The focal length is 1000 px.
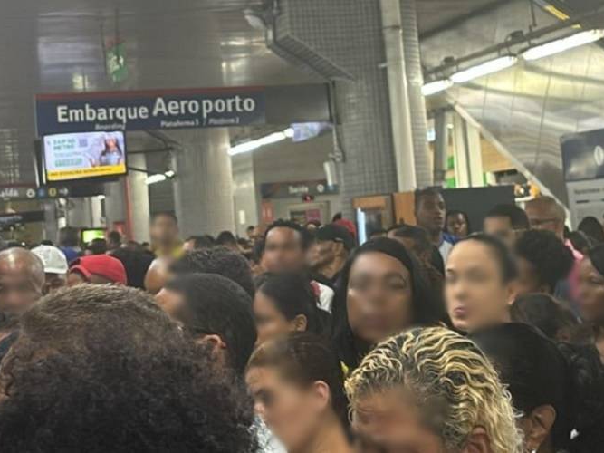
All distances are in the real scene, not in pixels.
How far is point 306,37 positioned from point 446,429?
8606 millimetres

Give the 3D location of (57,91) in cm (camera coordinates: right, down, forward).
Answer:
(-401, -221, 1650)

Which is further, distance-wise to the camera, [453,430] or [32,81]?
[32,81]

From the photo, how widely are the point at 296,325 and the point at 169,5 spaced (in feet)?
27.3

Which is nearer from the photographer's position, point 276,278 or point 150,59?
point 276,278

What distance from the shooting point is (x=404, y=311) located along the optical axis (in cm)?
316

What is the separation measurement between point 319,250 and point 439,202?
145 centimetres

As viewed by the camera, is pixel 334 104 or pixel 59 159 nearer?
pixel 334 104

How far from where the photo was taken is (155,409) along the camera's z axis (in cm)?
113

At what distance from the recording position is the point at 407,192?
943 cm

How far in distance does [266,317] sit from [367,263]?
424mm

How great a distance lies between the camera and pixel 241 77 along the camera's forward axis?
651 inches

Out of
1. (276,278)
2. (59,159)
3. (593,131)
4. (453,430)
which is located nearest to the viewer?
(453,430)

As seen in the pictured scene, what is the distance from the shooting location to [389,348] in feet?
6.24

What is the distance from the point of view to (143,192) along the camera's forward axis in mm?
24420

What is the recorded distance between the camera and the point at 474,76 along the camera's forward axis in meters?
13.1

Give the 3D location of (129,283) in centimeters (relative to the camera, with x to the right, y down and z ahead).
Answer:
(-107, 35, 623)

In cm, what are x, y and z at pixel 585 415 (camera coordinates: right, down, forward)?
(68, 45, 236)

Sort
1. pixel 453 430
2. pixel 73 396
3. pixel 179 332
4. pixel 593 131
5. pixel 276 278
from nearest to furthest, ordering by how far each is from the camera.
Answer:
pixel 73 396 → pixel 179 332 → pixel 453 430 → pixel 276 278 → pixel 593 131

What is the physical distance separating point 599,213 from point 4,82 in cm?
981

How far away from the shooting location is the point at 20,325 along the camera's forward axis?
177 cm

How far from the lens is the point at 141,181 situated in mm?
24453

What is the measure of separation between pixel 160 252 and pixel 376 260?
3.31 meters
